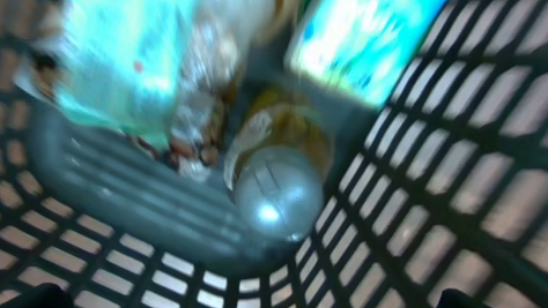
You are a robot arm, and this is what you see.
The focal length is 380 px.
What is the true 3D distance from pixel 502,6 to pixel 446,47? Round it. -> 4 cm
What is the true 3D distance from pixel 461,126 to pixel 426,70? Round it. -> 6 cm
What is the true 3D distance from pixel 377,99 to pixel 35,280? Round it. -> 24 cm
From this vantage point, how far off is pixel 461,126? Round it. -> 18 cm
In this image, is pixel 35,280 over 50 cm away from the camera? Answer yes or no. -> no
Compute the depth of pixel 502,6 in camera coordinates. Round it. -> 19 cm
